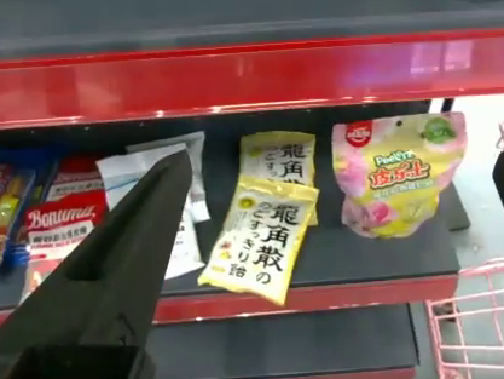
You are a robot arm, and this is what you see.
The pink bag is how far from the camera?
A: 2.103 meters
B: 0.518 meters
C: 1.044 meters
D: 4.235 meters
B

0.07 meters of clearance, enough for the pink bag?
A: No
B: Yes
A

